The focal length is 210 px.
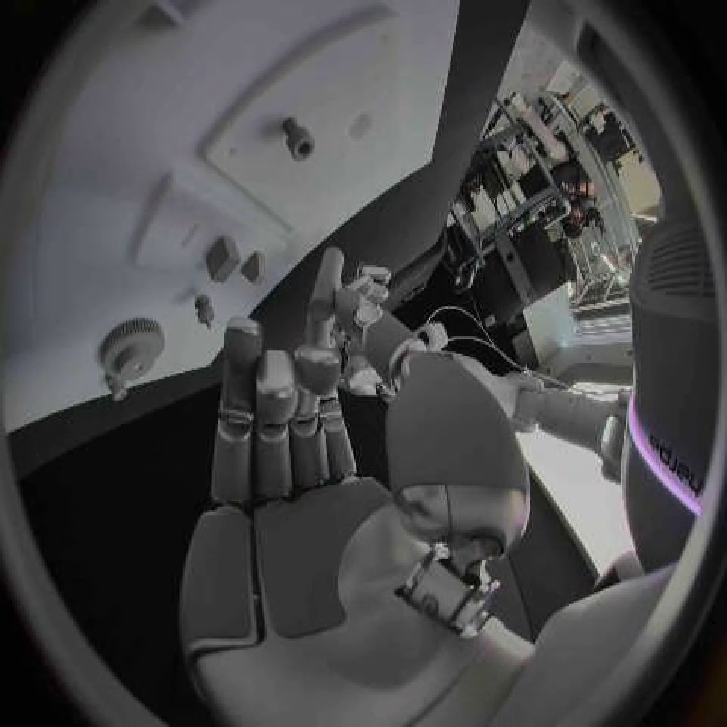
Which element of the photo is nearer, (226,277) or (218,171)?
(218,171)

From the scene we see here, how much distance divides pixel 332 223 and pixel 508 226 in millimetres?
1091

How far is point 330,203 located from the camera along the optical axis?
0.16m

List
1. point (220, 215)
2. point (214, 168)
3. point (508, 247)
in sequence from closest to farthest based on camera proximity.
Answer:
1. point (214, 168)
2. point (220, 215)
3. point (508, 247)

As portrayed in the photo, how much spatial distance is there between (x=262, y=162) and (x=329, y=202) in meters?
0.08

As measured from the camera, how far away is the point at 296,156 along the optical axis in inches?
3.07

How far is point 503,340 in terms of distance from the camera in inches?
85.22

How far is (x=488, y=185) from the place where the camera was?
880mm

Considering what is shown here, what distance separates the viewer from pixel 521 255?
0.80m

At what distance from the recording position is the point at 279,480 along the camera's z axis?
0.08 metres

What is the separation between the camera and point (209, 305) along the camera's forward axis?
13.9cm

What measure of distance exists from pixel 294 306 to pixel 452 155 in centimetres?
30.3

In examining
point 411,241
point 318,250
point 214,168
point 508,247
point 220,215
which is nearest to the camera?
point 214,168

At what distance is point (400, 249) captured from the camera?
42.8cm

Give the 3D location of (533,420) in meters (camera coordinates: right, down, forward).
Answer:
(0.362, 0.094, 0.322)

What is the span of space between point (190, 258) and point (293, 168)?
0.278ft

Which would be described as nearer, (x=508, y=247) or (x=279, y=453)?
(x=279, y=453)

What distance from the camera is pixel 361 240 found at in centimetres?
28.0

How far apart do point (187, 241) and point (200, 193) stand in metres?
0.03

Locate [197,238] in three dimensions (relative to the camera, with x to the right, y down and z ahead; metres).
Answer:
(-0.103, -0.064, 0.097)

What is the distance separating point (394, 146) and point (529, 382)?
42.9 cm

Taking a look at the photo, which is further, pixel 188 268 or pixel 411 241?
pixel 411 241

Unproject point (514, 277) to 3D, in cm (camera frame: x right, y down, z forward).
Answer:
(78.8, -34.8, 81.9)
